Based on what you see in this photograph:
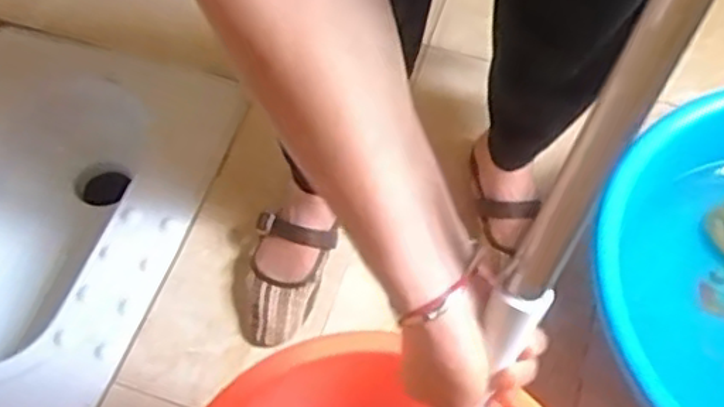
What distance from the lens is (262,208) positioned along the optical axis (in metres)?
1.04

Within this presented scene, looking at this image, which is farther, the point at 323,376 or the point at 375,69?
the point at 323,376

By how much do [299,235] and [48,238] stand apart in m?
0.44

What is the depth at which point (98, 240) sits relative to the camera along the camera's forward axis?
0.99 m

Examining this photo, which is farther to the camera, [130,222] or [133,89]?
[133,89]

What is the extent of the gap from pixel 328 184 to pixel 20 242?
89.1 cm

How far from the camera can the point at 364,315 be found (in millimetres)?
965

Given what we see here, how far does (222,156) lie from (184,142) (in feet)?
0.20

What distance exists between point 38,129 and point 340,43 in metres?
0.89

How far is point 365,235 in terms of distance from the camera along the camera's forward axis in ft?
1.26

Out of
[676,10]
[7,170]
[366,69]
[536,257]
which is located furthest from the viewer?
[7,170]

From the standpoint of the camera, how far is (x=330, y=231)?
94.6 centimetres

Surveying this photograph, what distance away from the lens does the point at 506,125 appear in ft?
2.98

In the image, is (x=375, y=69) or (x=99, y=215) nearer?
(x=375, y=69)

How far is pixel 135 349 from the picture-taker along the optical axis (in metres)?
0.94

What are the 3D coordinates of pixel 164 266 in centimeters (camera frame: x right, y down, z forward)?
(-24.8, 7.9, 99.5)

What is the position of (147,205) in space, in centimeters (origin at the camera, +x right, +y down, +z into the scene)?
(-28.0, 0.3, 103.2)

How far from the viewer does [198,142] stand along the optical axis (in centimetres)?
109.0

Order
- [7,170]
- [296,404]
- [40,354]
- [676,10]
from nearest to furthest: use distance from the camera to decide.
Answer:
1. [676,10]
2. [296,404]
3. [40,354]
4. [7,170]

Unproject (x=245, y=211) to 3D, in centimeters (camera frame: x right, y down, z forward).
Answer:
(-15.3, 1.0, 103.5)

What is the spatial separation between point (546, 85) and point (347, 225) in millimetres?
490

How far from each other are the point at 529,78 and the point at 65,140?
0.68m

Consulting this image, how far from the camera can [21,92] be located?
1087mm
